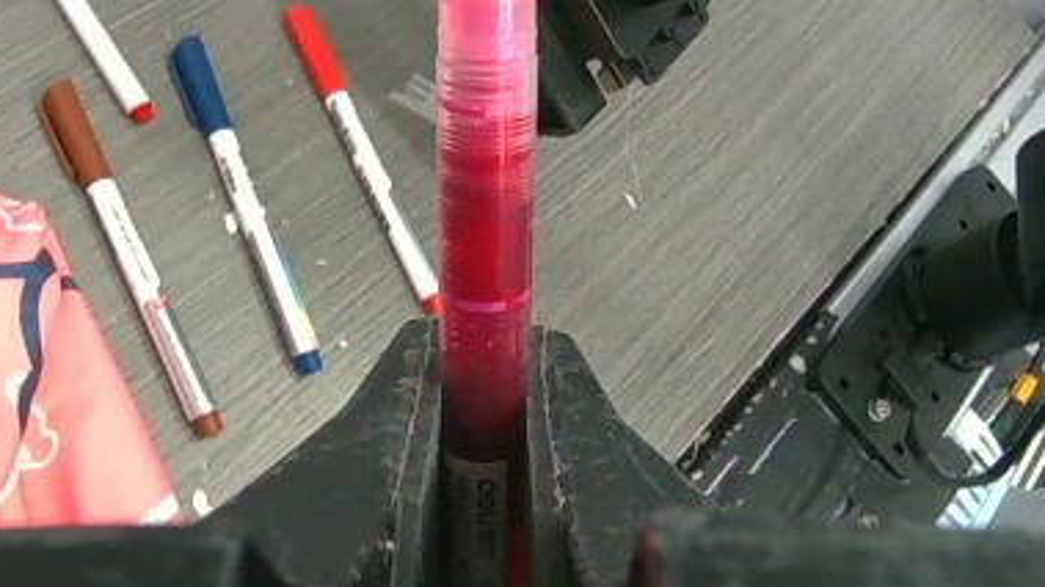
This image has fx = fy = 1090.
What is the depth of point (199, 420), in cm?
37.5
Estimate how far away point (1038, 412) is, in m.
0.57
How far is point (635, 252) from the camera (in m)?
0.49
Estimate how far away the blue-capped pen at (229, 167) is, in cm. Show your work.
Real size ≈ 13.8 cm
Edge pixels: (181, 43), (308, 372)
Size in the image = √((308 − 181)² + (372 − 43)²) = 353 px
Depth = focal length × real size ÷ size in the image = 1090 × 13.8 ÷ 353 = 42.6 cm
